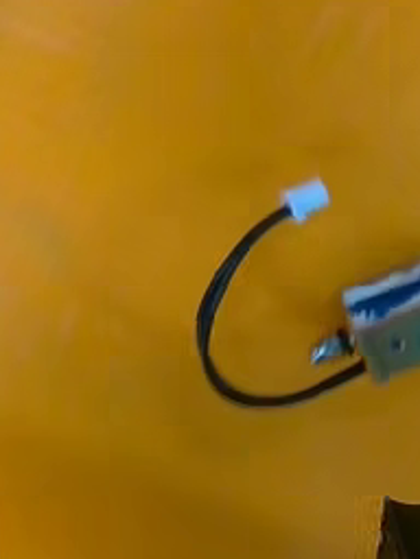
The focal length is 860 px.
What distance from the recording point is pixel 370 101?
167 mm

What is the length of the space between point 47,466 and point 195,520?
0.037m

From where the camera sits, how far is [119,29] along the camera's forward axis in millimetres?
158

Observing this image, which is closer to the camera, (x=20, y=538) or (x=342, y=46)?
(x=342, y=46)

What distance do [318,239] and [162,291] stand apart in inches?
1.34

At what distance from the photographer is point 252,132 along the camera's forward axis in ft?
0.552

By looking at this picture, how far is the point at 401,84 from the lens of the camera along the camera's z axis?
166mm

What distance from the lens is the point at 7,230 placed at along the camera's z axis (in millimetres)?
175

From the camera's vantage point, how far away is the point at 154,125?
16.7 centimetres

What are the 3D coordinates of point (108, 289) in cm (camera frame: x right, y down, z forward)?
(-2.1, 0.2, 18.2)

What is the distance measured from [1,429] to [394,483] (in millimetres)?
90

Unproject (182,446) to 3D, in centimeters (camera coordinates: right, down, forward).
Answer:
(-0.6, 3.6, 20.0)

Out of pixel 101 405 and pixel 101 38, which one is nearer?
pixel 101 38

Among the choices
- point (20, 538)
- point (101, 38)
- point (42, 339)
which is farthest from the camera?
point (20, 538)

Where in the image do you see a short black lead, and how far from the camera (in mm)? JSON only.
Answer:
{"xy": [206, 330], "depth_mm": 187}

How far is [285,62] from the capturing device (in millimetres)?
162

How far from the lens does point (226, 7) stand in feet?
0.516
